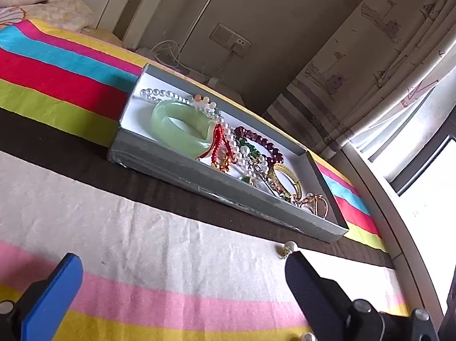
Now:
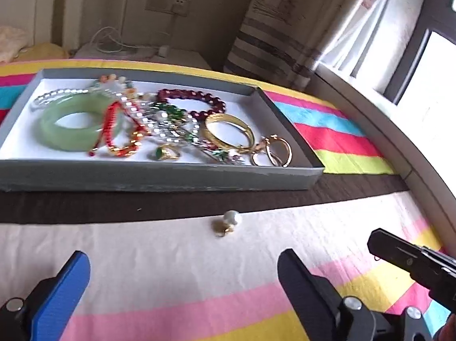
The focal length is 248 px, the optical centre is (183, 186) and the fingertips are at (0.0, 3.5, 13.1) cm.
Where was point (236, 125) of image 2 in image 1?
[288, 177]
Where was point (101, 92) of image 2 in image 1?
[202, 110]
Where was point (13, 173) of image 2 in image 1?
[143, 152]
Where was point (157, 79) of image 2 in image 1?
[238, 116]
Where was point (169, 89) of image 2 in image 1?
[245, 128]
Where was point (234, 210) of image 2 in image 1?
[293, 242]
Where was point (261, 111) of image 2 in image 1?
[305, 171]
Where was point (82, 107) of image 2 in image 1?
[183, 116]
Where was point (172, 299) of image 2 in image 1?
[253, 296]
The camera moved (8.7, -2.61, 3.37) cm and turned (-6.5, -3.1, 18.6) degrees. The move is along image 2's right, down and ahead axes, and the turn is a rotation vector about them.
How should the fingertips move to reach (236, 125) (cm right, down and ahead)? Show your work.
Same point in image 1: (288, 177)
Lens distortion: too large to triangulate
Estimated depth ≈ 28.3 cm
Right of the camera ≈ 6.2 cm
Down from the camera ≈ -7.3 cm
From the fingertips = (right, down, depth) - fingertips = (6.2, -7.3, 28.3) - (0.0, 3.5, 13.1) = (6.2, -10.8, 15.2) cm
Between the fingers? no
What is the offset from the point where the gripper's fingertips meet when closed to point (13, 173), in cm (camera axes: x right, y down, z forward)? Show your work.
Same point in image 1: (143, 152)
Lens distortion: too large to triangulate
Estimated depth ≈ 14.1 cm
Right of the camera ≈ -11.8 cm
Down from the camera ≈ -0.9 cm
From the fingertips = (right, down, depth) - fingertips = (-11.8, -0.9, 14.1) - (0.0, 3.5, 13.1) = (-11.8, -4.4, 1.0) cm
Between the fingers? no
